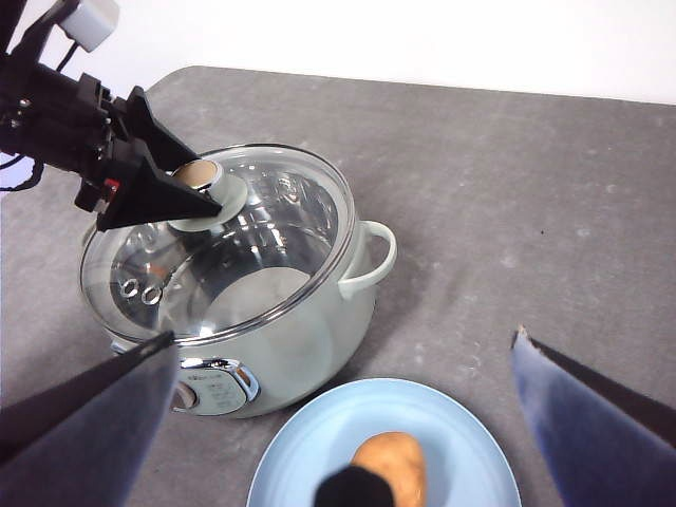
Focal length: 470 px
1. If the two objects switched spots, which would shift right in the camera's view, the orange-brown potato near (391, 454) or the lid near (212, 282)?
the lid
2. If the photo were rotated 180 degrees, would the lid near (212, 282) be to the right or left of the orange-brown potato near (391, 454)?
right
